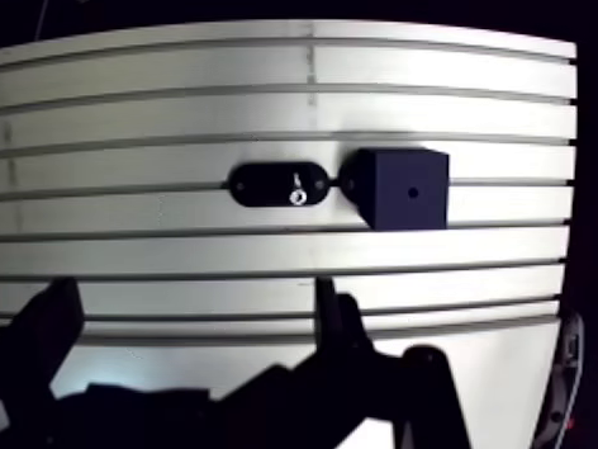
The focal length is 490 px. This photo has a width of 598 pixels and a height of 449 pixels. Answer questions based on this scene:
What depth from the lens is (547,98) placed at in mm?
520

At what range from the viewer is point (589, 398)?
5.597 ft

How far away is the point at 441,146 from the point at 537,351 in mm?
304

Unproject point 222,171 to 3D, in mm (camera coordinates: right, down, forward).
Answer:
(-80, -55, 505)

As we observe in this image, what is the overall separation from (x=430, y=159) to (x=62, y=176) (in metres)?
0.388

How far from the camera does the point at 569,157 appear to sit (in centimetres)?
53.0

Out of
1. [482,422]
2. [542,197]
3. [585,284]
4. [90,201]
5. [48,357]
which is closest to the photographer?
[48,357]

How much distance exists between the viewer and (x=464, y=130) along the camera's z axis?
514 millimetres

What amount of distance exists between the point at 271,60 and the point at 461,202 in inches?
10.30

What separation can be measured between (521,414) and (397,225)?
36.6 cm

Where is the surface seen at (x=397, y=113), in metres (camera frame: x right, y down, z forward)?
(0.106, -0.119, 0.505)

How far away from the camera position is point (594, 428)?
172.7 cm

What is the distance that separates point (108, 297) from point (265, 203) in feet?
0.703

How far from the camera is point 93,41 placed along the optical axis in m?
0.463

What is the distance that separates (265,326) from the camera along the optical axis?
21.57 inches

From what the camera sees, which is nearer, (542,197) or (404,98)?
(404,98)

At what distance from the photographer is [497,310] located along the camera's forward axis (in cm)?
56.7

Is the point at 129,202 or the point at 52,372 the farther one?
the point at 129,202

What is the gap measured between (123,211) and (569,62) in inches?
22.00

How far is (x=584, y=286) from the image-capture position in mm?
1577

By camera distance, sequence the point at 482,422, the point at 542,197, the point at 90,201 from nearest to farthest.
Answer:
the point at 90,201 → the point at 542,197 → the point at 482,422

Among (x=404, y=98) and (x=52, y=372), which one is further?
(x=404, y=98)

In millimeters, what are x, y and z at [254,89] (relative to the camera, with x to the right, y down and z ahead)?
(-46, -142, 495)
